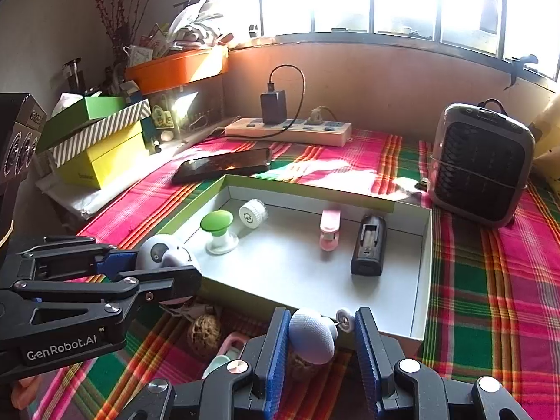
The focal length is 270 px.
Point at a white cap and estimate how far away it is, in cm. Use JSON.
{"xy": [252, 214], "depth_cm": 26.5}
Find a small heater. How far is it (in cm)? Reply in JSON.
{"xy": [482, 157], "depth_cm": 23.7}
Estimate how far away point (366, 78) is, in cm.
49.2
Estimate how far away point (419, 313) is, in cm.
18.0
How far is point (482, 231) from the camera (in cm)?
27.7
